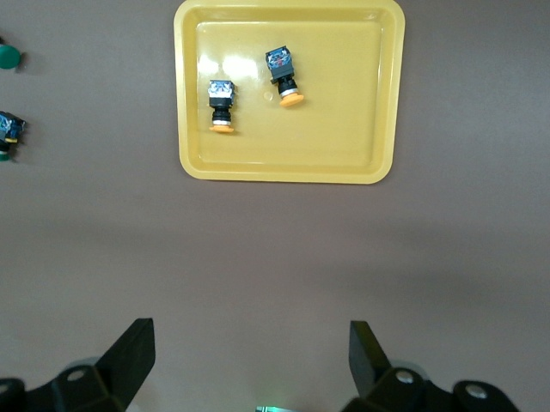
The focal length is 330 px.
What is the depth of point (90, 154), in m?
0.568
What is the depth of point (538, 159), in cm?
52.0
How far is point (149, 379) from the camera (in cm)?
66.2
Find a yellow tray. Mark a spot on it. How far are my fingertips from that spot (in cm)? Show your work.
Where the fingertips would meet: at (255, 328), depth ≈ 16.4 cm
Yellow tray: at (333, 137), depth ≈ 53.5 cm
Ahead = object depth - fingertip depth = 53.5 - 16.4 = 37.1 cm
Right of the fingertips ≈ 10.1 cm
Down from the fingertips ≈ -17.2 cm
Total distance = sqrt(ahead^2 + right^2 + down^2) = sqrt(37.1^2 + 10.1^2 + (-17.2)^2) = 42.1 cm
